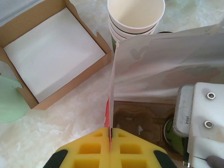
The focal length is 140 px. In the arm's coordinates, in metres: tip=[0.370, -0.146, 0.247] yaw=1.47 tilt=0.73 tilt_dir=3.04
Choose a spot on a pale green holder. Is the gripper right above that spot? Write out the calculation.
Pale green holder: at (8, 102)
Spot straight below the gripper: (109, 127)
Offset right in the picture ≈ -0.199 m
Offset up in the picture ≈ 0.045 m
Picture right, in the arm's axes = (cos(yaw), sin(yaw)) = (cos(1.47), sin(1.47)) = (0.101, 0.995)
Picture up, in the arm's axes = (-sin(yaw), cos(yaw)) = (-0.995, 0.101)
Move = offset right × picture right + offset up × picture up = -0.199 × (0.101, 0.995) + 0.045 × (-0.995, 0.101) = (-0.065, -0.193) m
Goal = tip + move = (0.370, -0.146) + (-0.065, -0.193) = (0.305, -0.339) m
Length of the move = √((-0.065)² + (-0.193)²) = 0.204 m
Lined up (within 0.02 m)? 0.204 ≥ 0.02, so no
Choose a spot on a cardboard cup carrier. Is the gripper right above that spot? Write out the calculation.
Cardboard cup carrier: at (134, 120)
Spot straight below the gripper: (109, 127)
Offset right in the picture ≈ 0.054 m
Offset up in the picture ≈ 0.013 m
Picture right, in the arm's axes = (cos(yaw), sin(yaw)) = (cos(1.47), sin(1.47)) = (0.101, 0.995)
Picture up, in the arm's axes = (-sin(yaw), cos(yaw)) = (-0.995, 0.101)
Move = offset right × picture right + offset up × picture up = 0.054 × (0.101, 0.995) + 0.013 × (-0.995, 0.101) = (-0.007, 0.055) m
Goal = tip + move = (0.370, -0.146) + (-0.007, 0.055) = (0.363, -0.091) m
Length of the move = √((-0.007)² + 0.055²) = 0.055 m
Lined up (within 0.02 m)? 0.055 ≥ 0.02, so no
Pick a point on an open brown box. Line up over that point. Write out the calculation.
Open brown box: at (82, 78)
Spot straight below the gripper: (109, 127)
Offset right in the picture ≈ -0.064 m
Offset up in the picture ≈ 0.106 m
Picture right, in the arm's axes = (cos(yaw), sin(yaw)) = (cos(1.47), sin(1.47)) = (0.101, 0.995)
Picture up, in the arm's axes = (-sin(yaw), cos(yaw)) = (-0.995, 0.101)
Move = offset right × picture right + offset up × picture up = -0.064 × (0.101, 0.995) + 0.106 × (-0.995, 0.101) = (-0.112, -0.053) m
Goal = tip + move = (0.370, -0.146) + (-0.112, -0.053) = (0.258, -0.199) m
Length of the move = √((-0.112)² + (-0.053)²) = 0.124 m
Lined up before moving (within 0.02 m)? 0.124 ≥ 0.02, so no
